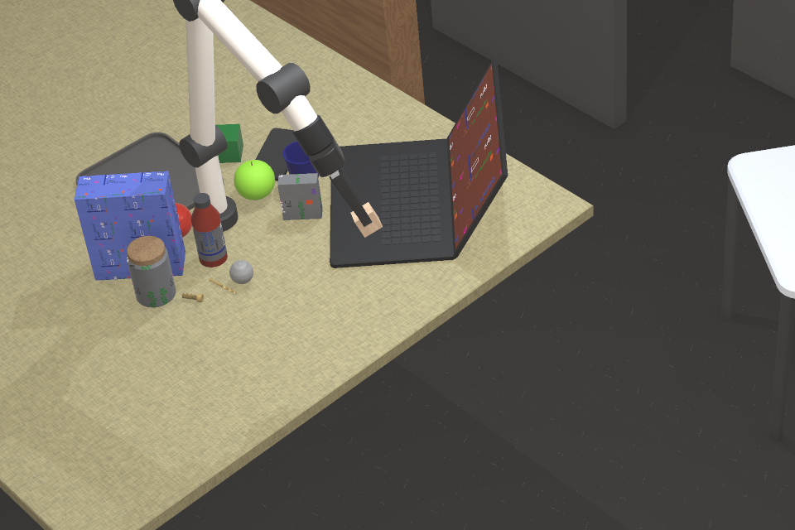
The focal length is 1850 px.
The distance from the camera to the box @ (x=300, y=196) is 3.53 m.
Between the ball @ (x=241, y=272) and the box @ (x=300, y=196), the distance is 0.21 m.
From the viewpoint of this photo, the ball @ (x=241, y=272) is 3.42 m away.
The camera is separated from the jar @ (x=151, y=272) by 3.35 m.
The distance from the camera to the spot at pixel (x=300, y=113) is 3.05 m.
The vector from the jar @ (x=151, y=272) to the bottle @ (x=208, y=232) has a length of 0.14 m.
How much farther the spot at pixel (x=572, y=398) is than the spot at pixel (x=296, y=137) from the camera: 1.03 m.
